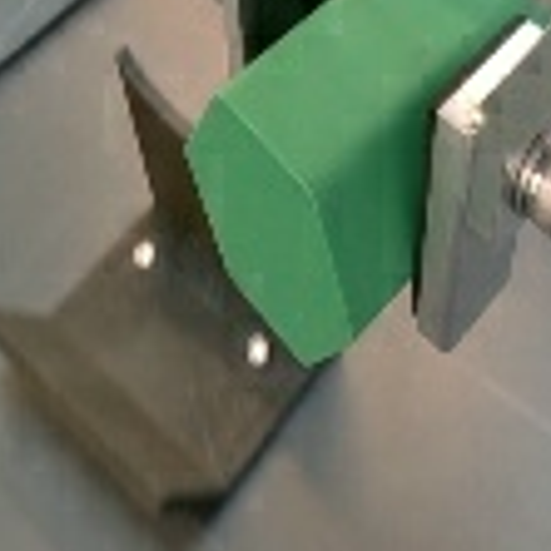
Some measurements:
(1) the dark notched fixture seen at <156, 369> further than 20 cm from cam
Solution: yes
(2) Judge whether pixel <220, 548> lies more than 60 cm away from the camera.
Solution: no
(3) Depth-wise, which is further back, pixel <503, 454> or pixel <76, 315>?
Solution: Pixel <76, 315>, I'd say.
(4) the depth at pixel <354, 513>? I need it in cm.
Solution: 30.7 cm.
